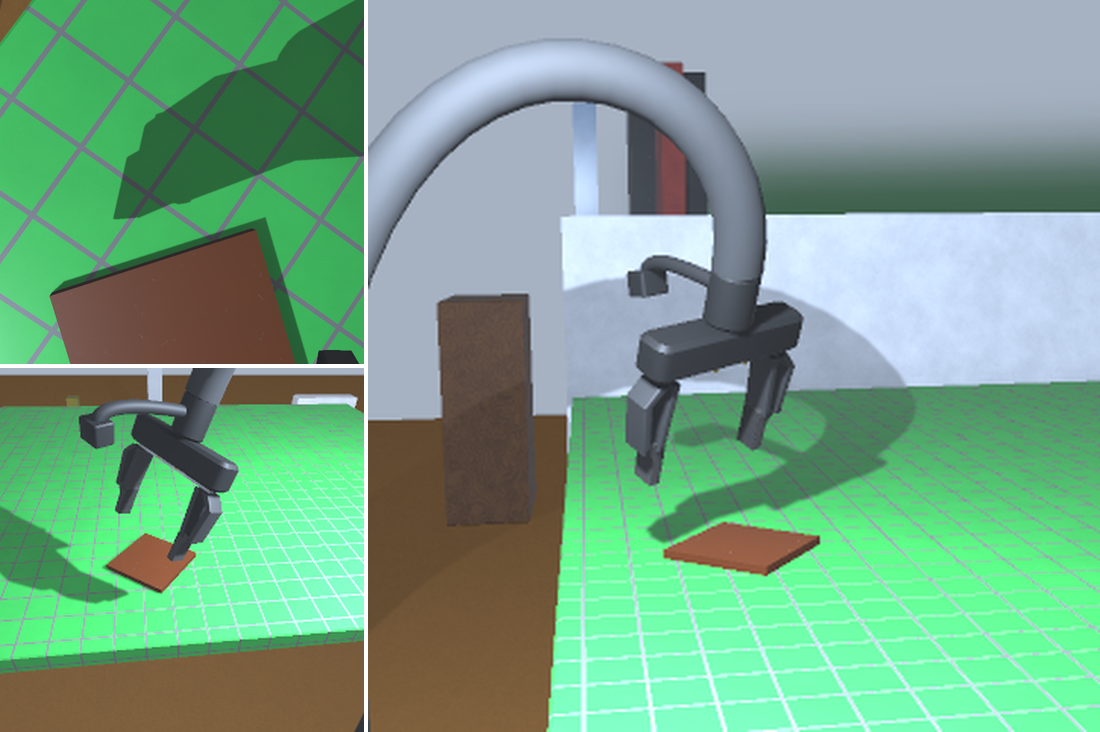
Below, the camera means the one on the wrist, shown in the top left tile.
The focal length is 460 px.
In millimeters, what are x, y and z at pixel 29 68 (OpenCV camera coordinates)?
(-73, -55, 218)

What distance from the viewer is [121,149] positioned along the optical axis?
22.4cm

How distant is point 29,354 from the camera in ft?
0.71

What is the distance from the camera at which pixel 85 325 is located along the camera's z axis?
21.4 cm

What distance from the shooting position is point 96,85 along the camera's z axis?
22.2 cm

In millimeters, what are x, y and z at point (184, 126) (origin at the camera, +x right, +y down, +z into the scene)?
(1, -27, 228)

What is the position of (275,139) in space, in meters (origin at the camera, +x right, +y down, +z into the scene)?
(0.048, -0.022, 0.234)

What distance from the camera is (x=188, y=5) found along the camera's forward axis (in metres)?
0.23

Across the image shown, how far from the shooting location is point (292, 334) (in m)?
0.24

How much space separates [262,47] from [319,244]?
0.345 feet

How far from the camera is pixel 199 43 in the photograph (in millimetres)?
229

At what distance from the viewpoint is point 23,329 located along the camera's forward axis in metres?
0.22

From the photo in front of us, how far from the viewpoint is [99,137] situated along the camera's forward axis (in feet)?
0.73

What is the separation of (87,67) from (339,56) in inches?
5.10

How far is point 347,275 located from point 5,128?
187 millimetres
